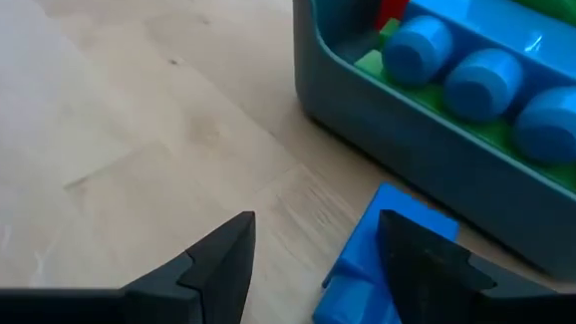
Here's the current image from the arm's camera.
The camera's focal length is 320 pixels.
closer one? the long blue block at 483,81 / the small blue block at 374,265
the small blue block

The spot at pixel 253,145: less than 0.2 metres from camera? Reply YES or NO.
YES

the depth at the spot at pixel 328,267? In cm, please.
13.3 centimetres

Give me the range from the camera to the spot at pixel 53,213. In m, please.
0.133 metres

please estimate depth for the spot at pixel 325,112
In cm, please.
16.2 centimetres

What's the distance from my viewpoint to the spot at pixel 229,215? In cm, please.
14.2 centimetres

